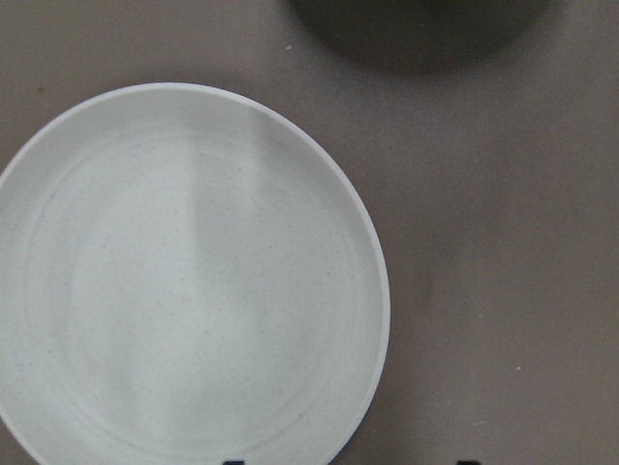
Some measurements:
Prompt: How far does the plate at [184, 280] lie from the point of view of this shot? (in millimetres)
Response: I'd say 228 mm.

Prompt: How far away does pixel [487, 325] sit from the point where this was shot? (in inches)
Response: It's about 8.3 in away.

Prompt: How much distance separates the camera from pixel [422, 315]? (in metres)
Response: 0.216 m or so.

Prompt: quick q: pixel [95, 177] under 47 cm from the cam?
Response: Yes

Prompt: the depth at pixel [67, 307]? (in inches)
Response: The depth is 9.3 in.

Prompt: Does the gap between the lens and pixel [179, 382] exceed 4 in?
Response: Yes

